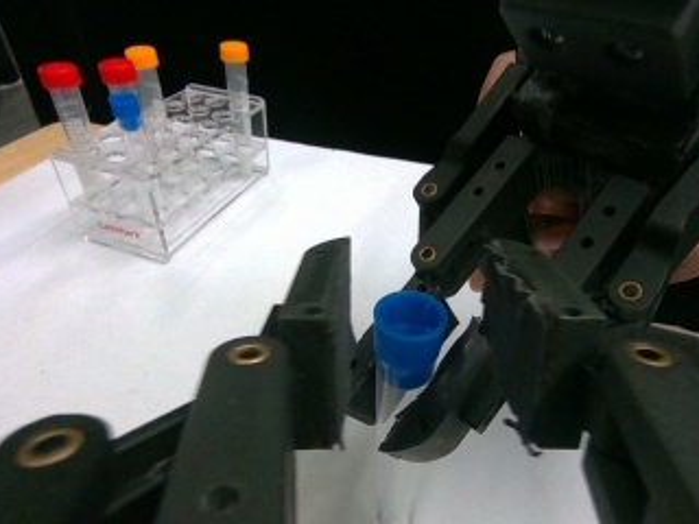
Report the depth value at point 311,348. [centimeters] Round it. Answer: approximately 8 cm
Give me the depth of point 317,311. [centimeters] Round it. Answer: approximately 8 cm
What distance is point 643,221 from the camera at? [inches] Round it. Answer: approximately 5 in
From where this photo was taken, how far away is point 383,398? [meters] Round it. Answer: approximately 0.12 m
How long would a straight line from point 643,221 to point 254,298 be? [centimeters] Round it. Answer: approximately 26 cm
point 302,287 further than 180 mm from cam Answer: no
